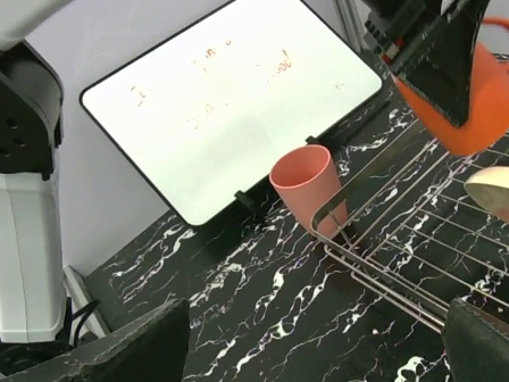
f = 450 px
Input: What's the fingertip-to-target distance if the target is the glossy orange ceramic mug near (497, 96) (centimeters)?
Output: approx. 31 cm
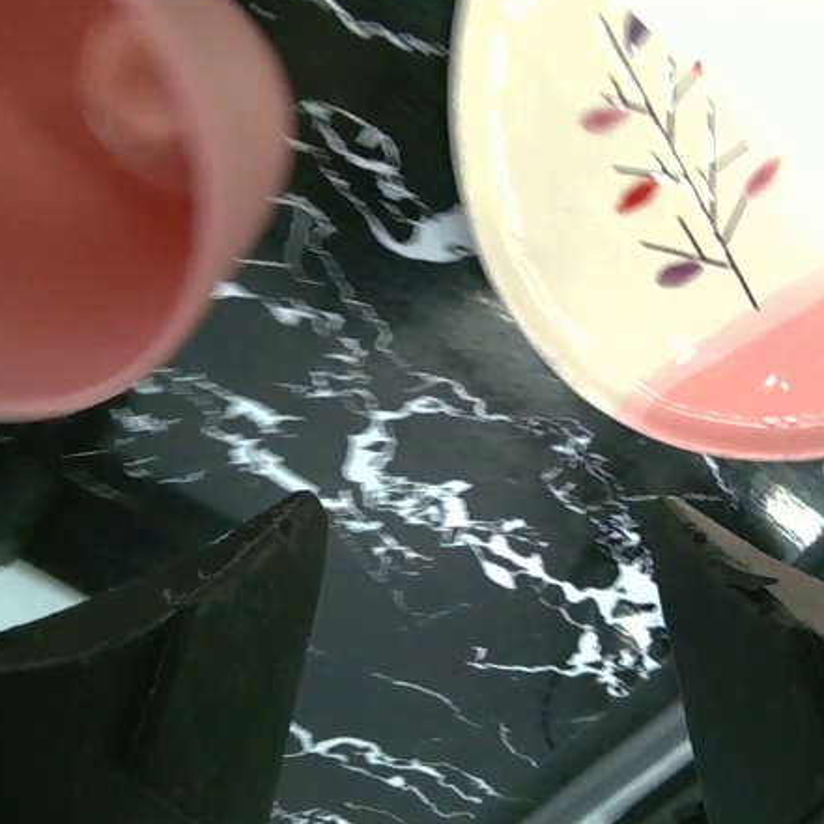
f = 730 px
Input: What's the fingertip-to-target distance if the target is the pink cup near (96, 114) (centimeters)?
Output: approx. 15 cm
